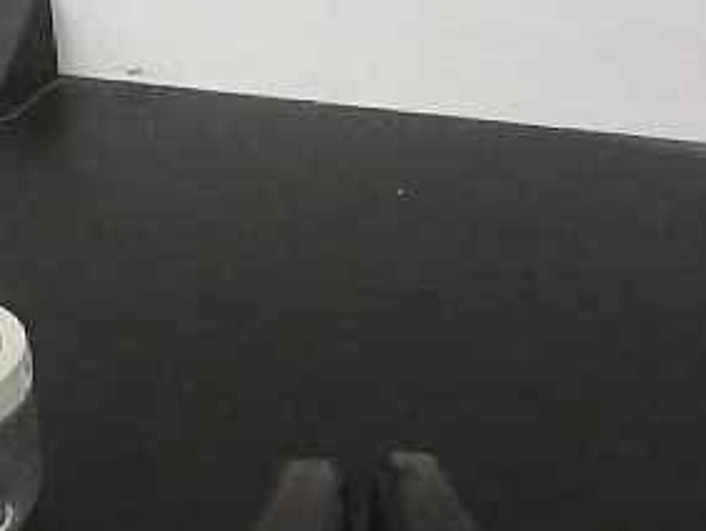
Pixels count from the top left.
Between the surface at column 441, row 514 and the surface at column 189, row 219, which is at greater depth?

the surface at column 189, row 219

Which lies at a shorter distance from the camera: the surface at column 329, row 269 or the surface at column 599, row 43?

the surface at column 329, row 269

Which sits closer to the camera, the surface at column 464, row 529 or the surface at column 123, row 201, in this frame?

the surface at column 464, row 529

